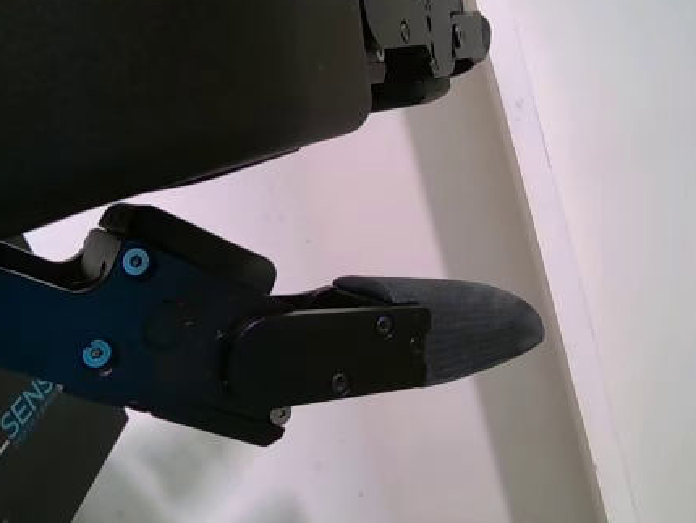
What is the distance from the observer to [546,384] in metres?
0.52

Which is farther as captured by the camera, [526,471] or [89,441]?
[526,471]

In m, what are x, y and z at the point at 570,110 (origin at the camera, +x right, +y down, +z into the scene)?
(0.169, -0.115, 0.493)

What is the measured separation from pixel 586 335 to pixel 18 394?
38.5cm

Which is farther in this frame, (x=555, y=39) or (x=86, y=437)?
(x=555, y=39)

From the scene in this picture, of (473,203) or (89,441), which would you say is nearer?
(89,441)

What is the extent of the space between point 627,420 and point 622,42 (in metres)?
0.29

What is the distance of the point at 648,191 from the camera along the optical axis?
0.49m

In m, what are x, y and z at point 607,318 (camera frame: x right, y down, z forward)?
(0.201, 0.044, 0.507)

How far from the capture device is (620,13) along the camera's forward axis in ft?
1.57

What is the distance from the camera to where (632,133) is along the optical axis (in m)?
0.49

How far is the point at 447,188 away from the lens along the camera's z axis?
1.742 ft

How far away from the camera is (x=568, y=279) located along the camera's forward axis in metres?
0.46

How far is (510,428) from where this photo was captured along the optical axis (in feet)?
1.73

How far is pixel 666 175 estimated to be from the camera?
486mm

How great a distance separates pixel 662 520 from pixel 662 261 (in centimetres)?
20.5

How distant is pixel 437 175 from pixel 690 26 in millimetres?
209

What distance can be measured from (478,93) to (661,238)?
0.18 meters

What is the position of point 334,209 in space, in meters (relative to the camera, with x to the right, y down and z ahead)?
(-0.013, -0.045, 0.552)

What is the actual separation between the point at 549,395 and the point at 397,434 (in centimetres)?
12.8

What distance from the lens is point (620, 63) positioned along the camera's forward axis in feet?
1.58
